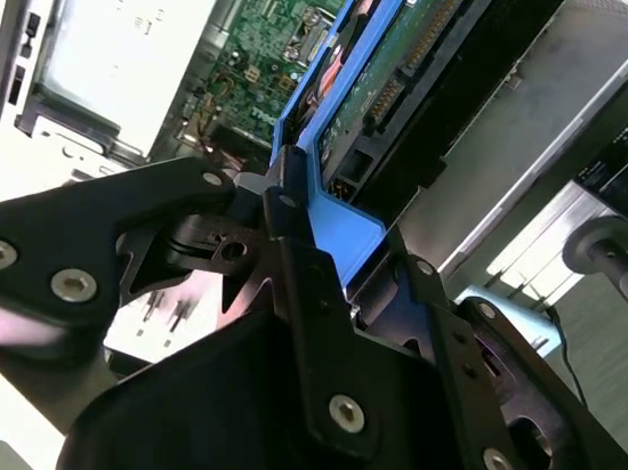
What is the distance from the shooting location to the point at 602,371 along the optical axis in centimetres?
192.6

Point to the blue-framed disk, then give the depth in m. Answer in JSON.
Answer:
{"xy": [408, 38], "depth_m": 0.123}

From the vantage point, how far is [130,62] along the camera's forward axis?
272 mm

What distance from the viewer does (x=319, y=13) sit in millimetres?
386

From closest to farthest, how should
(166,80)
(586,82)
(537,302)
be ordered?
(166,80) → (586,82) → (537,302)

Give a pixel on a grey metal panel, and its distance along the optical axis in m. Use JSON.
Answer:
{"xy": [539, 102], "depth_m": 0.371}

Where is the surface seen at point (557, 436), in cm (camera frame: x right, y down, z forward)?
(5.0, 4.1, 9.4)

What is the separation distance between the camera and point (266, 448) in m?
0.06

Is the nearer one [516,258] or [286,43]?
[286,43]

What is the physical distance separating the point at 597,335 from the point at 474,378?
208.0 centimetres

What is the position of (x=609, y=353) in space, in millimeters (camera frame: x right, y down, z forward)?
(1199, 480, 1871)

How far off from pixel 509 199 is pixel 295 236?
26.2cm

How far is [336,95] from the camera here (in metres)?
0.16

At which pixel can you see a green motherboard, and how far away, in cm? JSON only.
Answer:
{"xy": [276, 10], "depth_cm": 38.6}

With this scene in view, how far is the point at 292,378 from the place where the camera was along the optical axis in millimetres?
70

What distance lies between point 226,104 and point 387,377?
1.275ft

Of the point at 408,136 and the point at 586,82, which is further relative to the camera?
the point at 586,82

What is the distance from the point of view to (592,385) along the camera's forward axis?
196.6cm

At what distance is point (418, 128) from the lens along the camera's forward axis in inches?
5.07

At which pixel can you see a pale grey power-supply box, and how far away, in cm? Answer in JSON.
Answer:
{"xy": [128, 45], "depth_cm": 26.7}

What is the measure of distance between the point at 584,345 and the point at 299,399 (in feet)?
6.96
